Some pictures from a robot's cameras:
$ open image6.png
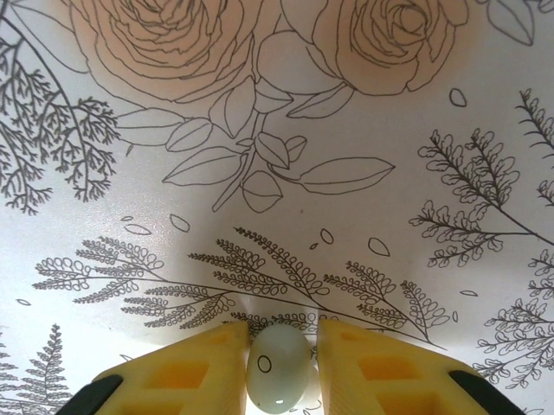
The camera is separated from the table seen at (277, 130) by 0.071 m.
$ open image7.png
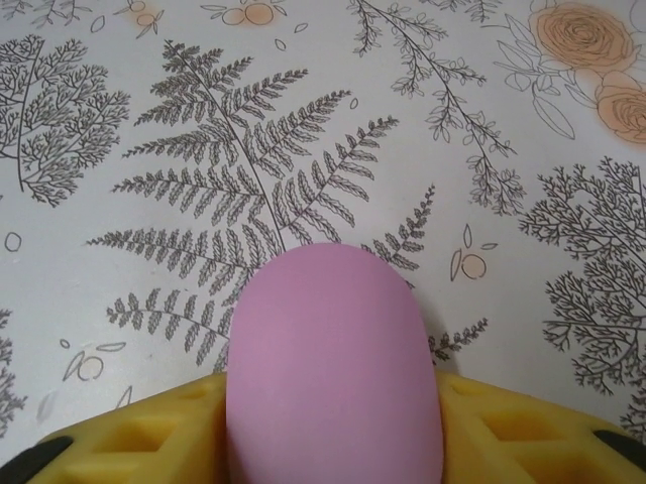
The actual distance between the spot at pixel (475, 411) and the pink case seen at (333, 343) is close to 0.028 m.
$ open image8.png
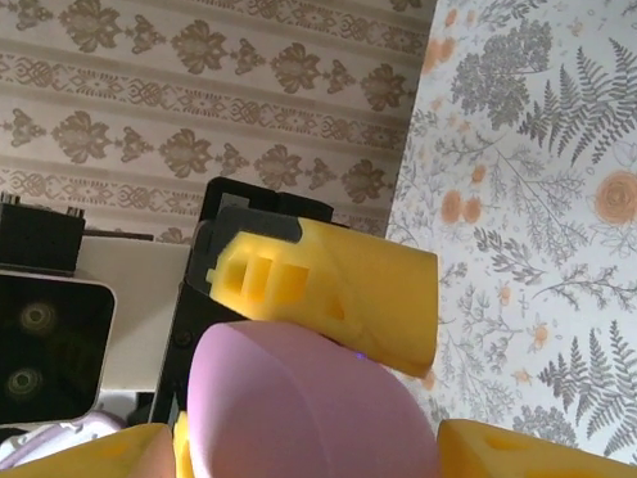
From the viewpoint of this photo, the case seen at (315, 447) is 0.077 m away.
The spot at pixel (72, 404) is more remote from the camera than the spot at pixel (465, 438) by 0.062 m.
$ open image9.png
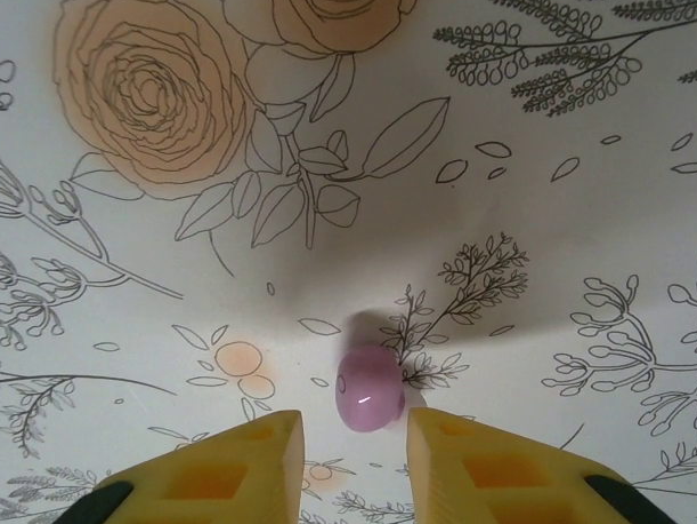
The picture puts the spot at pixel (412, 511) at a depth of 0.138 m.
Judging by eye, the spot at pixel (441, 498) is 0.063 m from the camera.
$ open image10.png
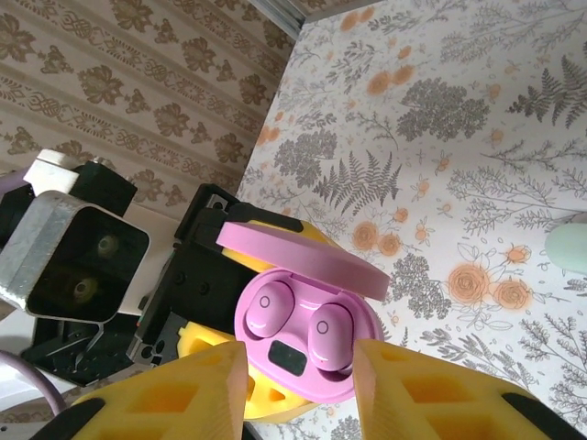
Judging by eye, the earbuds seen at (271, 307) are 0.130 m from the camera.
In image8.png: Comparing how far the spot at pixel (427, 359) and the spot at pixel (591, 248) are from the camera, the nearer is the spot at pixel (427, 359).
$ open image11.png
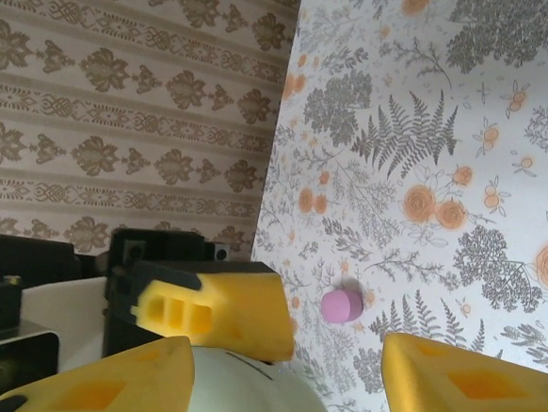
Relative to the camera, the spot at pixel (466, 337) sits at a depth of 0.334 m.
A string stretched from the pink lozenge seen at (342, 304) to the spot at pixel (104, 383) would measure 0.410 m.
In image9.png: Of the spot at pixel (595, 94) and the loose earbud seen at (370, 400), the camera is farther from the loose earbud seen at (370, 400).
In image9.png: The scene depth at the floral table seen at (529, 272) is 0.095 m.
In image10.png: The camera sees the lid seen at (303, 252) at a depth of 0.097 m.
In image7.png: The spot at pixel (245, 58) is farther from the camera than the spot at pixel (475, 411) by 0.073 m.
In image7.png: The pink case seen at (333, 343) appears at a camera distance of 0.073 m.
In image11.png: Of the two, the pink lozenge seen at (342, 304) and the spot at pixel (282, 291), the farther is the pink lozenge seen at (342, 304).
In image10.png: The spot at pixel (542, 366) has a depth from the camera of 0.303 m.
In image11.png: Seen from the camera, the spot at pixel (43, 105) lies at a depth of 0.580 m.
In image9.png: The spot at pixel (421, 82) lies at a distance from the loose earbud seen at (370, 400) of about 0.066 m.
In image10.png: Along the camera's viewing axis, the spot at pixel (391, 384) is 0.067 m out.
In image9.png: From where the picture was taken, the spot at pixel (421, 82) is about 0.080 m away.
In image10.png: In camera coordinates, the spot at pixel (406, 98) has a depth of 0.495 m.
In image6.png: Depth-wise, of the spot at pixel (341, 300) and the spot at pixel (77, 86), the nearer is the spot at pixel (77, 86).
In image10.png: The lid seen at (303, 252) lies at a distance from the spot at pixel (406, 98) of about 0.461 m.
